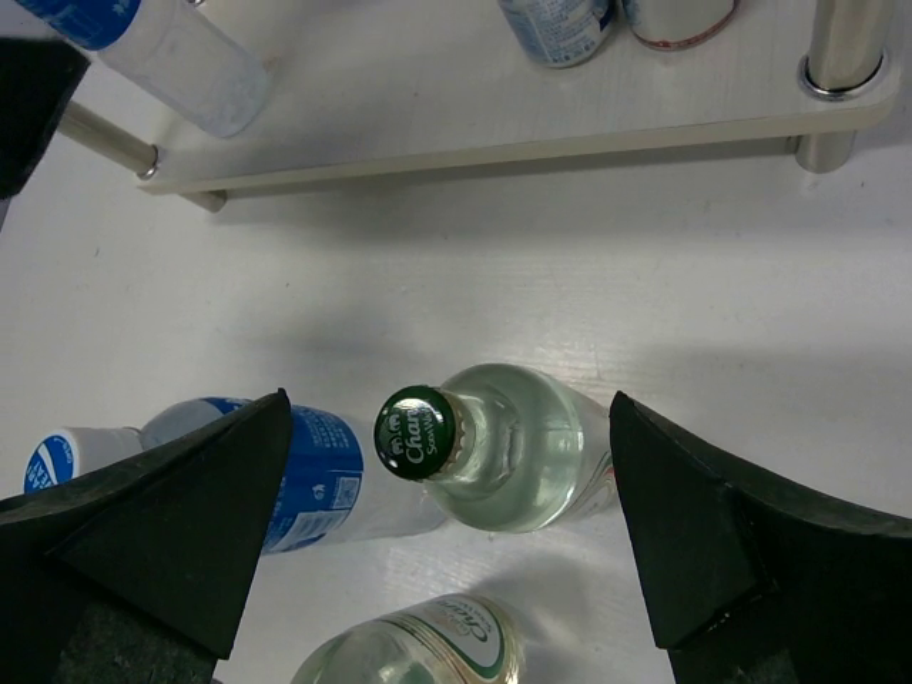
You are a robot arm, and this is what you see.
<question>Do you know how far the fingertips are from the blue label at pixel column 93, row 24? A rough figure will do.</question>
<answer>roughly 317 millimetres</answer>
<question>Compared with the jaws, is the silver leg at pixel column 844, row 57 on the left or the right?</question>
<answer>right</answer>
<question>How much approach distance remains between the fingertips and the silver leg at pixel column 844, row 57? A rough figure will do.</question>
<answer>roughly 134 millimetres</answer>
<question>depth of the green cap at pixel column 416, row 421
A rough figure will do.</question>
<answer>roughly 159 millimetres</answer>
<question>lateral offset of the green cap at pixel column 416, row 421 from the end effector's fingertips. A rough figure will do.</question>
<answer>9 millimetres to the left</answer>
